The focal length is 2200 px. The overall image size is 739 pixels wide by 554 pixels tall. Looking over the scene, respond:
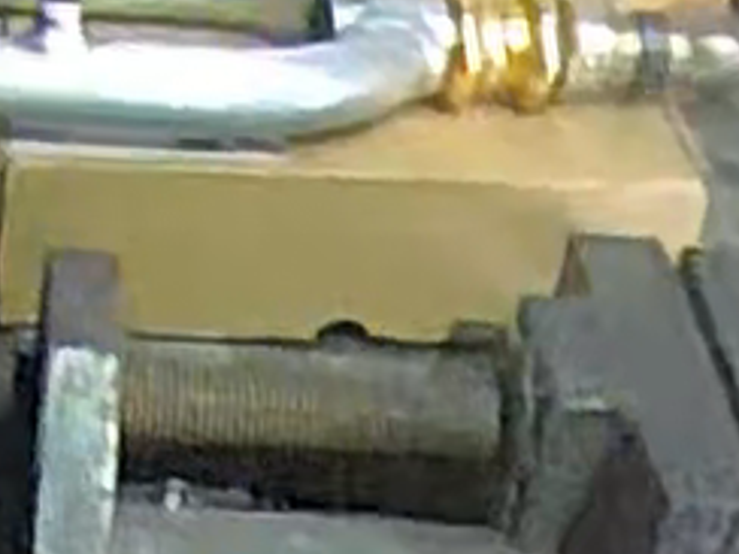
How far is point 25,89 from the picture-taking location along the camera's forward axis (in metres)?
0.777

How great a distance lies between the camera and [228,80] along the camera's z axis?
0.797m

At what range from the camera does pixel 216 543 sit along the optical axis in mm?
680

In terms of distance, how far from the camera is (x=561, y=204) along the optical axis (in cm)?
81.7

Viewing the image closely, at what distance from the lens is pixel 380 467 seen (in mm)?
707

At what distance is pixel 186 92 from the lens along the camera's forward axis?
79.3 cm

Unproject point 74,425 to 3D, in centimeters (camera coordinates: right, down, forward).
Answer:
(-8.5, 4.3, 63.3)

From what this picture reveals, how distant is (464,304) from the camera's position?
2.720ft

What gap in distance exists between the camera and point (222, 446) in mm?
713

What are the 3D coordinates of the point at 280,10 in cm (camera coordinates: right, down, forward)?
(-3.5, -10.3, 85.1)

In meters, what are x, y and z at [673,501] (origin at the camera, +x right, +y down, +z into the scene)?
(0.089, 0.066, 0.654)

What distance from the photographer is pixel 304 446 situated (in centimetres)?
71.0

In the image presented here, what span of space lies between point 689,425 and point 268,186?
0.684ft
